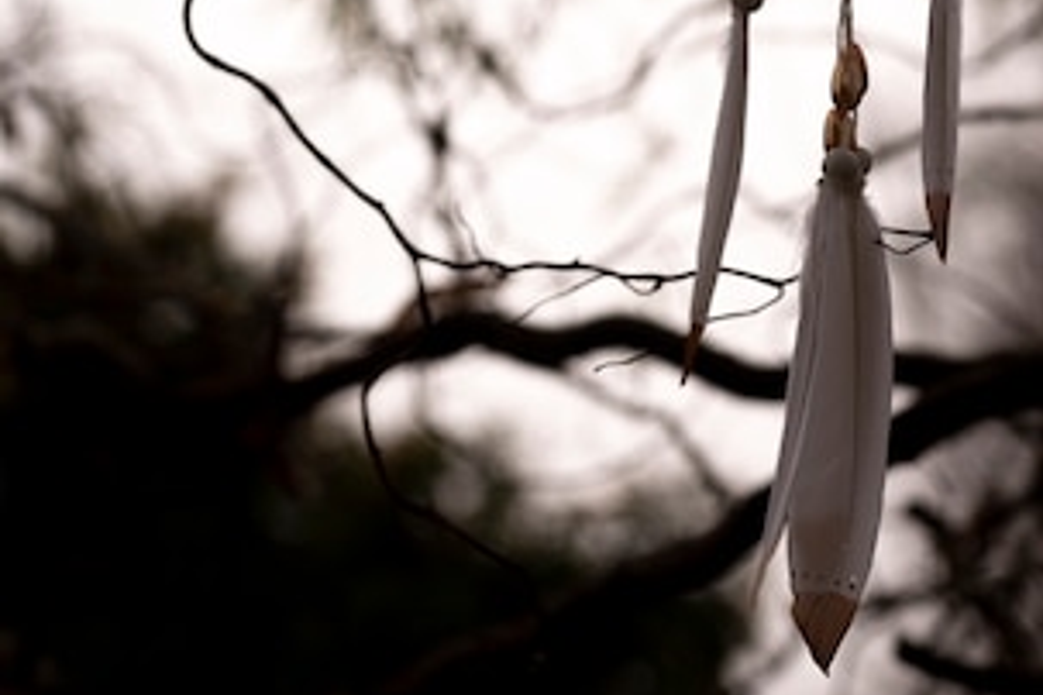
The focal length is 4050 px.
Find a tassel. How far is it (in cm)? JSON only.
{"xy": [834, 411], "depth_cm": 115.6}
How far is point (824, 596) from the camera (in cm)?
113.9
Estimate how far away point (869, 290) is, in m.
1.179
